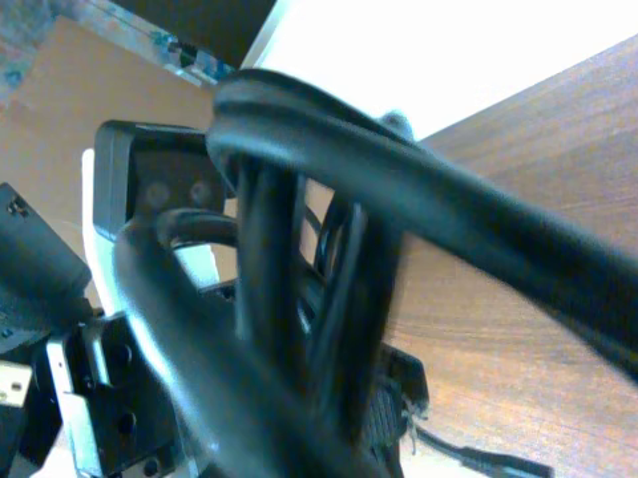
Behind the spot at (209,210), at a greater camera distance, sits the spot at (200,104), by 822 mm.
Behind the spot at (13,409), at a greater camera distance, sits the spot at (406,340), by 503 mm.
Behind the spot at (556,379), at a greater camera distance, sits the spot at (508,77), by 228 mm.
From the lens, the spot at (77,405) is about 130 mm away.
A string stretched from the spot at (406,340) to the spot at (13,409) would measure 583 mm.
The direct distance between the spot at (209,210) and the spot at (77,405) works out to 79 mm.
